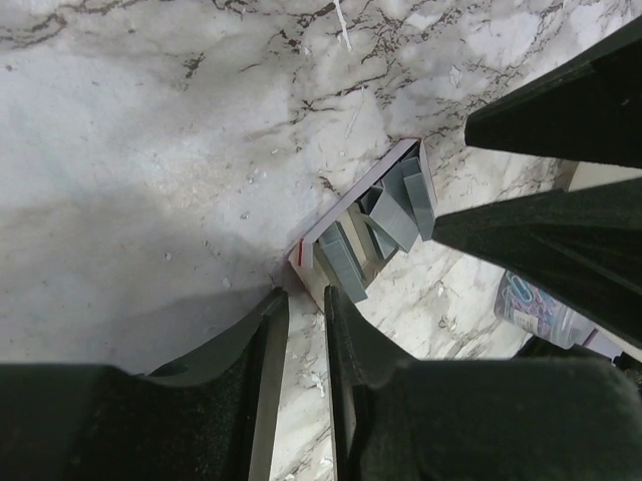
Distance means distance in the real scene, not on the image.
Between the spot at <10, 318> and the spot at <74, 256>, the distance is 0.020 meters.
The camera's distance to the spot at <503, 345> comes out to 0.365 meters.
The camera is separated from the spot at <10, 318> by 0.094 meters.
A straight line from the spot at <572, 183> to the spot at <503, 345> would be 0.155 meters long.
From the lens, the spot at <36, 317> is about 0.097 meters away.
